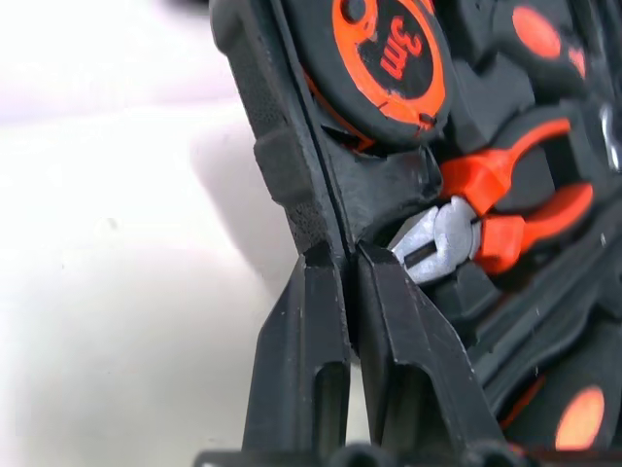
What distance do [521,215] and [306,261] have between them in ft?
0.327

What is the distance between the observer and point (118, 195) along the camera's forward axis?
166 mm

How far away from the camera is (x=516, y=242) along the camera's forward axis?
0.131 meters

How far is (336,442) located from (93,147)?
0.181 m

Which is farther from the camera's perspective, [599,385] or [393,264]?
[599,385]

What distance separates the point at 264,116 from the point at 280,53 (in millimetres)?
15

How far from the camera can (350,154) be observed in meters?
0.103

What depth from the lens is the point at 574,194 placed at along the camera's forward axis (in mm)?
154

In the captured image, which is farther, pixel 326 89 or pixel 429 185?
pixel 429 185

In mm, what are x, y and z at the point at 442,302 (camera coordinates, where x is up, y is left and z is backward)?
(-20, -41, -118)

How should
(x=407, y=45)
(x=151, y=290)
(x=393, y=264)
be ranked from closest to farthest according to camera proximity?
(x=393, y=264), (x=407, y=45), (x=151, y=290)

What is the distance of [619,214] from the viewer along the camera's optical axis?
160mm

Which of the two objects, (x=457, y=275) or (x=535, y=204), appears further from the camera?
(x=535, y=204)

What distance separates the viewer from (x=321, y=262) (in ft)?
0.285

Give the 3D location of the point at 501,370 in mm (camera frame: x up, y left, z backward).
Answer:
(-41, -59, -116)

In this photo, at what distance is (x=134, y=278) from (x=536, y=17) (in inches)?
7.68

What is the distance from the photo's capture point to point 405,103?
108 millimetres

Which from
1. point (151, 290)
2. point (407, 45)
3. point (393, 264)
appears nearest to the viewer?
point (393, 264)

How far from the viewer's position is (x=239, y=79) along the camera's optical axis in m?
0.101

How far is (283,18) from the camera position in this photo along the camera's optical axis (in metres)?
0.091

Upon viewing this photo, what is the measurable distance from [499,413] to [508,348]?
20 millimetres

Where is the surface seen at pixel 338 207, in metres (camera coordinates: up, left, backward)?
(0.007, -0.007, -0.094)

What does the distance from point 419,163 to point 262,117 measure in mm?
50
